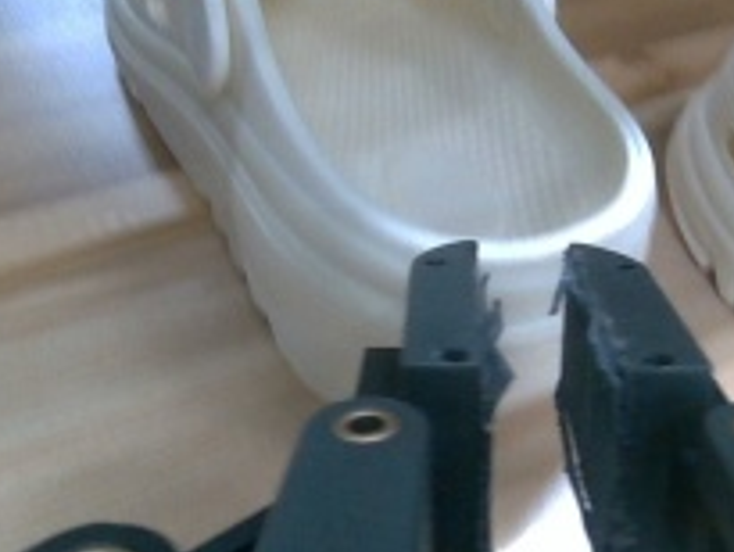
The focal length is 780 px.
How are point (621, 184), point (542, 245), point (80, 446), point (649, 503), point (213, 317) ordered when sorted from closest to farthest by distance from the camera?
point (649, 503) < point (542, 245) < point (621, 184) < point (80, 446) < point (213, 317)

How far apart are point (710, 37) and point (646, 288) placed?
0.854 ft

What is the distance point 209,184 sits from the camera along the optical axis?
21.4 centimetres

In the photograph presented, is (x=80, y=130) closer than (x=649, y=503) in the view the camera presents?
No

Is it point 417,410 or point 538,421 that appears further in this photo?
point 538,421

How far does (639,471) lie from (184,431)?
13.1 cm

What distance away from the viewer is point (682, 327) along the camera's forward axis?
89 millimetres

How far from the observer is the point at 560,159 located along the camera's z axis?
0.185m

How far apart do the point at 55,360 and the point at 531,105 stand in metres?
0.136

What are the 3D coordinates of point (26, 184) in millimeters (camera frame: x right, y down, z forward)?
(-97, -26, 242)

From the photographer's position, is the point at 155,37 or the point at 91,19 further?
the point at 91,19

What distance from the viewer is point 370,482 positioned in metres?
0.069

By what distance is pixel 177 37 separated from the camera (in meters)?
0.214

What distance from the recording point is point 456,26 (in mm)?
230

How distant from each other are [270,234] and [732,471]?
0.122 meters

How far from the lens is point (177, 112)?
220 millimetres

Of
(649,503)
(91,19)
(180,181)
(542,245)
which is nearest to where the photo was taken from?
(649,503)

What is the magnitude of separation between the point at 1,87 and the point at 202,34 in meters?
0.123

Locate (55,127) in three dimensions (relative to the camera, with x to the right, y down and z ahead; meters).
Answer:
(-0.096, -0.046, 0.261)

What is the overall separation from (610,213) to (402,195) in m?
0.065

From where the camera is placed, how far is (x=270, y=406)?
7.64 inches

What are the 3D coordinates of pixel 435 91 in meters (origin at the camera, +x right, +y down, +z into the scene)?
(0.020, -0.052, 0.222)

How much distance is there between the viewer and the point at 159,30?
0.222 meters
